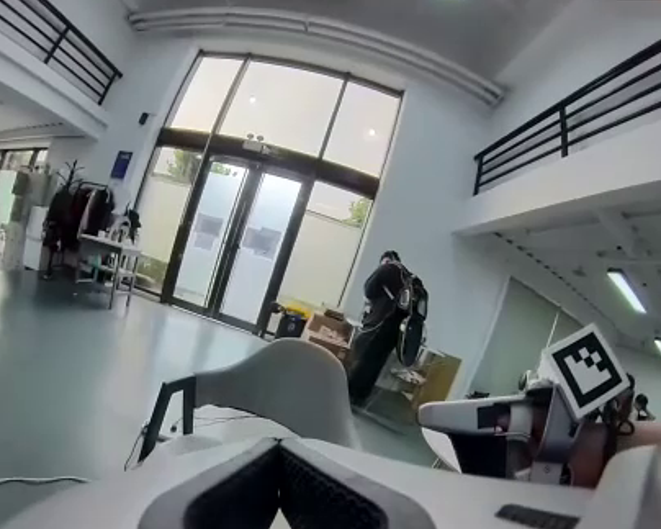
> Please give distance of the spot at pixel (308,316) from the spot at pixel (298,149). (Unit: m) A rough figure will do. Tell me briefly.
~2.5 m
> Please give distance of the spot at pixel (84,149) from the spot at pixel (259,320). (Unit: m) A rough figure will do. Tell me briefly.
~4.2 m
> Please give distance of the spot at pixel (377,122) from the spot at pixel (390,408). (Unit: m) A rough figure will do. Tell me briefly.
~4.1 m
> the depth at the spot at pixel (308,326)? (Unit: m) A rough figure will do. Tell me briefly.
Maybe 2.8 m.
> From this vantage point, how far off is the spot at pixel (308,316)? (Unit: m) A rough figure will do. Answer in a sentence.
That's 3.1 m.
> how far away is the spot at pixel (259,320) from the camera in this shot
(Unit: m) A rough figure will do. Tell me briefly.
Approximately 3.4 m.
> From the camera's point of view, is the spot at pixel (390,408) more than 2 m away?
yep
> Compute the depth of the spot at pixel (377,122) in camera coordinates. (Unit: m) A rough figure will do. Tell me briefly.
Roughly 3.9 m from the viewpoint.
